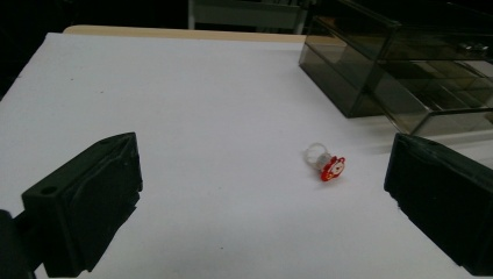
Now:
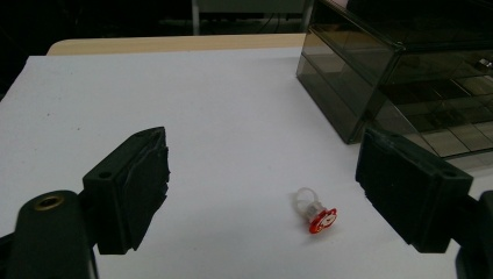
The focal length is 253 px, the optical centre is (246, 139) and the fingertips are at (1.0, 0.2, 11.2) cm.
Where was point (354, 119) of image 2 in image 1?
[354, 93]
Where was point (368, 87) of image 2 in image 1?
[367, 63]
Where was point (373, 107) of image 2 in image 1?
[372, 81]
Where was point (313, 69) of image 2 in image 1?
[315, 55]
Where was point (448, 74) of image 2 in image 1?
[433, 56]
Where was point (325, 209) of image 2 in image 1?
[335, 156]
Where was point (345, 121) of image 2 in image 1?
[346, 99]
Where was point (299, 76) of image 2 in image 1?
[301, 64]
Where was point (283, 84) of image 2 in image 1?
[286, 70]
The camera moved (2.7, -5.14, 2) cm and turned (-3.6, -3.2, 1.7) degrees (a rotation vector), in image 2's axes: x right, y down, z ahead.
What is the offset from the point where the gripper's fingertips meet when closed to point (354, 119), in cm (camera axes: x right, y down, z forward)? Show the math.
Same point in image 1: (354, 93)
Lens distortion: small
Corrected for the turn = (354, 93) rotated by (3.6, 3.2, -1.7) degrees = (371, 71)
Parallax in y = 71 - 119 = -48 px
Pixels from centre = 71 - 139 = -68 px
Depth = (focal length * move down - pixels from centre * move ahead) / parallax = (253 * (-5.14) - (-68) * 2) / (-48) = (-1300.42 - (-136)) / (-48) = -1164.42 / (-48) = 24.3 cm
Right of the camera = (x - centre x) * depth / focal length = (354 - 246) * 24.3 / 253 = 10.4 cm
Down from the camera = (y - centre y) * depth / focal length = (119 - 139) * 24.3 / 253 = -1.9 cm
From the fingertips = (right, down, depth) - fingertips = (10.4, -1.9, 24.3) - (1.0, 0.2, 11.2) = (9.4, -2.1, 13.1) cm
If I closed now, would that point be between the fingertips? no
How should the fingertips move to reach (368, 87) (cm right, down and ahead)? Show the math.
Same point in image 1: (367, 63)
Lens distortion: small
Corrected for the turn = (367, 63) rotated by (3.6, 3.2, -1.7) degrees = (385, 39)
Parallax in y = 39 - 87 = -48 px
Pixels from centre = 39 - 139 = -100 px
Depth = (focal length * move down - pixels from centre * move ahead) / parallax = (253 * (-5.14) - (-100) * 2) / (-48) = (-1300.42 - (-200)) / (-48) = -1100.42 / (-48) = 22.9 cm
Right of the camera = (x - centre x) * depth / focal length = (368 - 246) * 22.9 / 253 = 11.0 cm
Down from the camera = (y - centre y) * depth / focal length = (87 - 139) * 22.9 / 253 = -4.7 cm
From the fingertips = (right, down, depth) - fingertips = (11.0, -4.7, 22.9) - (1.0, 0.2, 11.2) = (10.0, -4.9, 11.7) cm
If I closed now, would that point be between the fingertips? no
